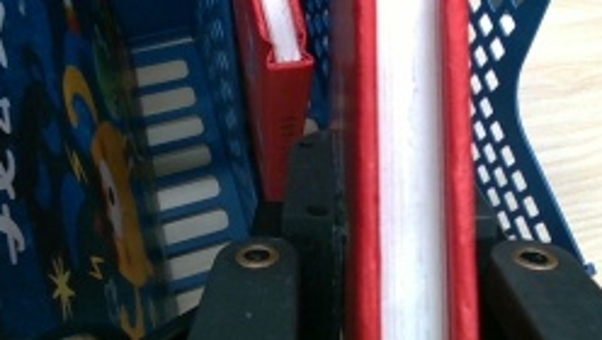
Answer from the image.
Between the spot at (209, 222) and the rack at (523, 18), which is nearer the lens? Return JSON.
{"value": "rack at (523, 18)"}
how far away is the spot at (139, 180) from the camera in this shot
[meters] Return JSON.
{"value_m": 0.307}
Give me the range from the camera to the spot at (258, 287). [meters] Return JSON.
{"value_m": 0.070}
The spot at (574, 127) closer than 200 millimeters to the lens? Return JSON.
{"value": false}
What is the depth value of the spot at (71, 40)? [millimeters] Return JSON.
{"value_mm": 225}
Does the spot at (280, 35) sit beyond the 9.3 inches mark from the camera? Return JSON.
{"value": false}
